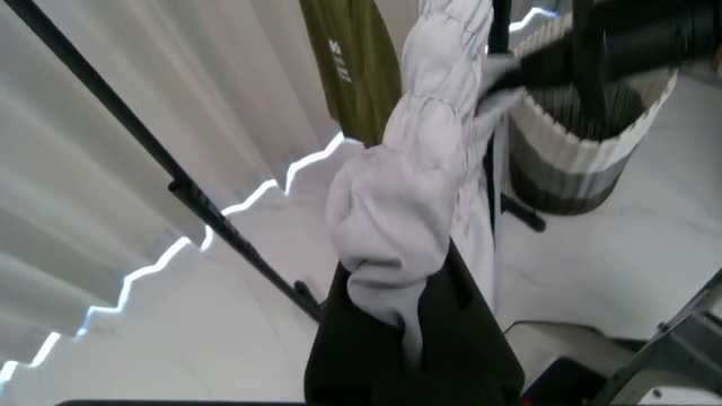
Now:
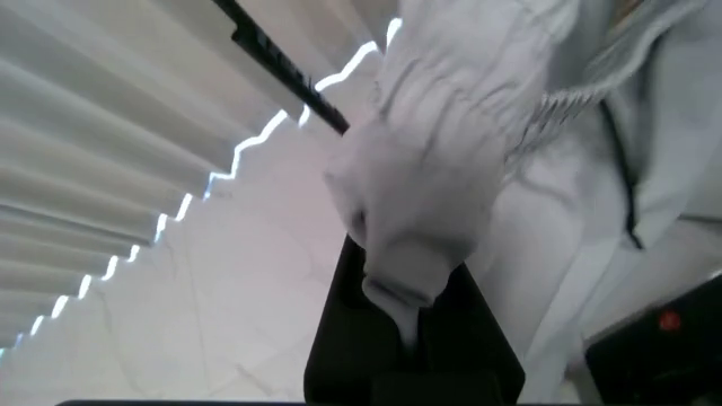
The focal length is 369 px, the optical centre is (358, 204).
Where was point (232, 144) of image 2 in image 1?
[123, 274]
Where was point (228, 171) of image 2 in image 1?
[114, 304]
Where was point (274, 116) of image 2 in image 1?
[175, 243]
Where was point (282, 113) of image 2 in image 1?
[184, 239]
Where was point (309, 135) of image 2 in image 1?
[210, 261]
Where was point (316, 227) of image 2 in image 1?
[214, 358]
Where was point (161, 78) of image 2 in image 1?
[54, 207]
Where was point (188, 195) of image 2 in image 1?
[55, 334]
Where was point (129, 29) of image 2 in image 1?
[28, 160]
